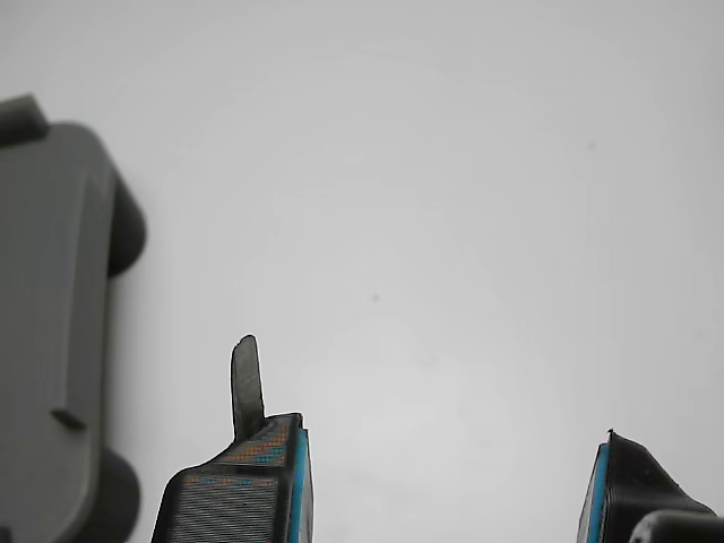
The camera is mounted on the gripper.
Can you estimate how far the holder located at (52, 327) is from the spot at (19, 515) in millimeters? 68
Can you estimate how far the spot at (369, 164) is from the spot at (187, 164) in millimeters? 85
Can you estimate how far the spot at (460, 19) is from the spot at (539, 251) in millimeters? 140
